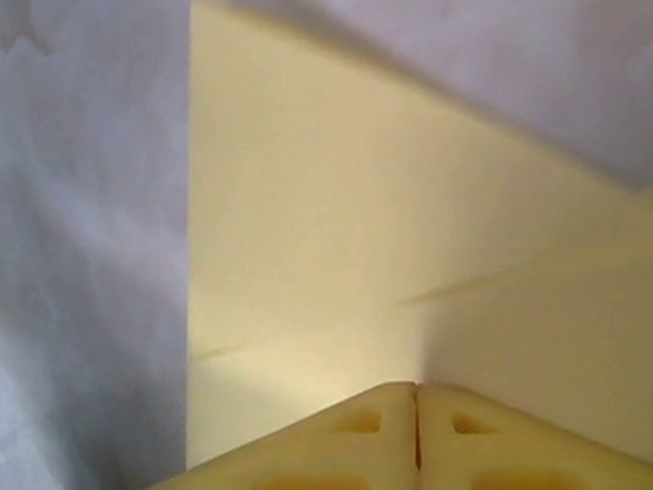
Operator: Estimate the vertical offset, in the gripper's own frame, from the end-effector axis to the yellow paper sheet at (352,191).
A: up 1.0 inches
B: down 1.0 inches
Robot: A
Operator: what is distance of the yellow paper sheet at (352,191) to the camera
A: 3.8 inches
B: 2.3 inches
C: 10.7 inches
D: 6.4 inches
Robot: A
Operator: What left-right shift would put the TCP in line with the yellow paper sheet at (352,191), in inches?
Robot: Left 0.3 inches
